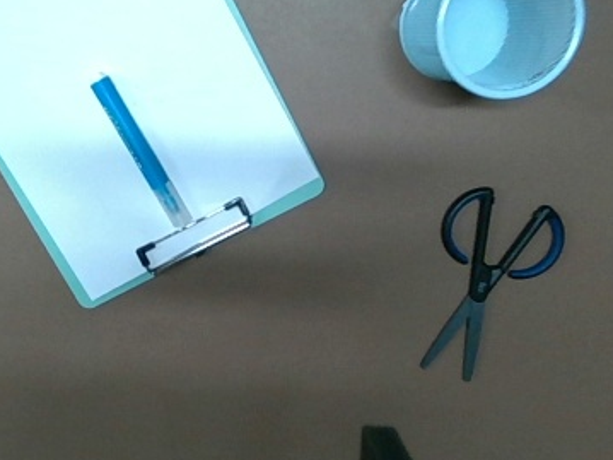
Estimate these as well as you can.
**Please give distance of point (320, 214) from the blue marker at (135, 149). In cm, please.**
15.4cm.

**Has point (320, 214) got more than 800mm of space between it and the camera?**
No.

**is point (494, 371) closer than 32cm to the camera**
No.

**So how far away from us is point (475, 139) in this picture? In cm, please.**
53.0cm.

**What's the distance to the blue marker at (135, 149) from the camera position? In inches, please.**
19.2in.

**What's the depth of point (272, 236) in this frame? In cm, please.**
53.2cm.

